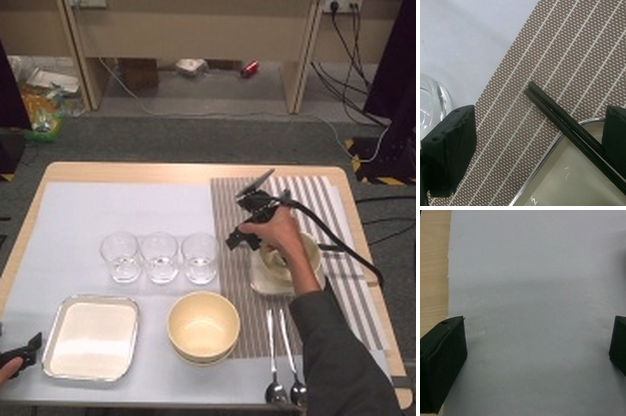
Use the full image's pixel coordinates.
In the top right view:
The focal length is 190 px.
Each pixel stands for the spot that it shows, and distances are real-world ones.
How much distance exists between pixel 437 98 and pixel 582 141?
0.113m

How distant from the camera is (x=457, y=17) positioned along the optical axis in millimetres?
150

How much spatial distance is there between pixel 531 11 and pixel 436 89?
0.095m

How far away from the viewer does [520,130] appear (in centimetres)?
13.4

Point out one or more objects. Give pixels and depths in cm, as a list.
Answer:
- small steel-edged dish [550, 171]: 12.5 cm

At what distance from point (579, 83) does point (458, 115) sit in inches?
3.22

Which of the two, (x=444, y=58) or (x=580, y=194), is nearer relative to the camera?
(x=580, y=194)

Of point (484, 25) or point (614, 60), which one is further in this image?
point (484, 25)

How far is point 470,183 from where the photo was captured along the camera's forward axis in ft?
0.458

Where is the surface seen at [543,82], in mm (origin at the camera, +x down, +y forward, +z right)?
(-14, 132, 14)

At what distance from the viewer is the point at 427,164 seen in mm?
66

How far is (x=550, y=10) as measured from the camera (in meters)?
0.134

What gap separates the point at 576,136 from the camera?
4.72 inches

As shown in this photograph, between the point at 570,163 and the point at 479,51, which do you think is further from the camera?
the point at 479,51

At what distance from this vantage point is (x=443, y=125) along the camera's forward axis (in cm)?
7.5

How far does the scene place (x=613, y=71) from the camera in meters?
0.123

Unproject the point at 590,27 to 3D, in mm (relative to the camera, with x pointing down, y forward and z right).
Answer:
(-51, 128, 46)

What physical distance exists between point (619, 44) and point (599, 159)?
0.249 feet
